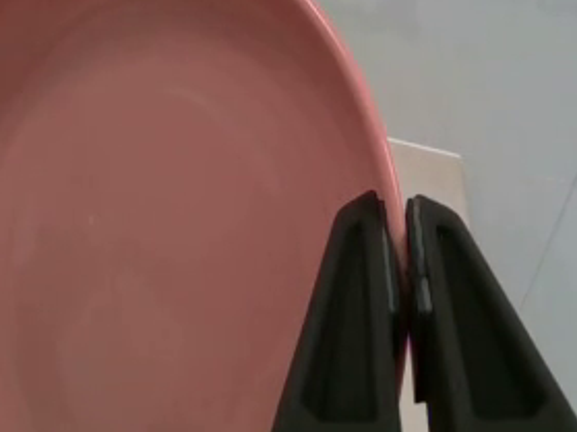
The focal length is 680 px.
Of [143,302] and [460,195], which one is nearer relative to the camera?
[143,302]

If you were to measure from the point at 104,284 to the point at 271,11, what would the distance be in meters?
0.08

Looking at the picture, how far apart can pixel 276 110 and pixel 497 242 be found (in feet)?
3.01

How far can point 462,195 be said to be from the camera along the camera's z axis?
2.530ft

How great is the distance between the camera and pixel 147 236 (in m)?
0.17

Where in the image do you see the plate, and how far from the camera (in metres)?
(127,255), 0.174 metres

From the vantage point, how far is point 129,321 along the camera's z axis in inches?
6.83

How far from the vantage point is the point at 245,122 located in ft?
0.50

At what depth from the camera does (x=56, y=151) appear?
18.4cm

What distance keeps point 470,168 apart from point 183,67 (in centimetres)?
84.5

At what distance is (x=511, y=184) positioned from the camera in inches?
37.75

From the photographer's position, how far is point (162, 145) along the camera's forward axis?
167 millimetres

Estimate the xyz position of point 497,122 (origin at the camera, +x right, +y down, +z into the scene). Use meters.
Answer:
(0.288, -0.129, 0.917)

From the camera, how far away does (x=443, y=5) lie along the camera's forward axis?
2.813 feet

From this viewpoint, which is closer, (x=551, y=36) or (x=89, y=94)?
(x=89, y=94)

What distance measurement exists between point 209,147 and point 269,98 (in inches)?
0.82

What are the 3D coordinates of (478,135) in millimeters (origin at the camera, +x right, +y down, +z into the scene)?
(266, -113, 932)
